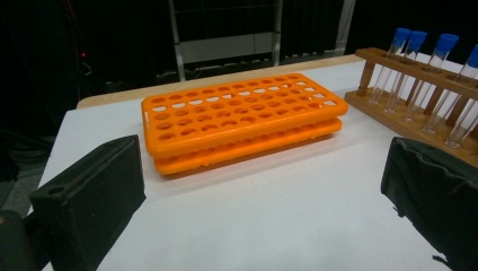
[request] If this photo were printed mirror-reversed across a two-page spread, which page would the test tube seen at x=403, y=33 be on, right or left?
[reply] Left.
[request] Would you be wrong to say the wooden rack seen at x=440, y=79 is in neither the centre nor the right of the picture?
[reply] Yes.
